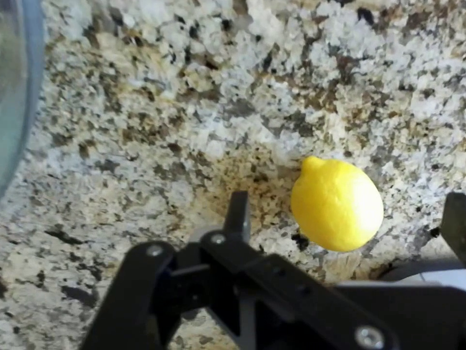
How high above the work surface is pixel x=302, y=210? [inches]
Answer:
about 1.6 in
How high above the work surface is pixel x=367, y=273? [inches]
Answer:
about 0.0 in
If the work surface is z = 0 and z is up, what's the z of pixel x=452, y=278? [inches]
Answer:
about 1.4 in
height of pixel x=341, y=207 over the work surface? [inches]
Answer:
about 2.1 in
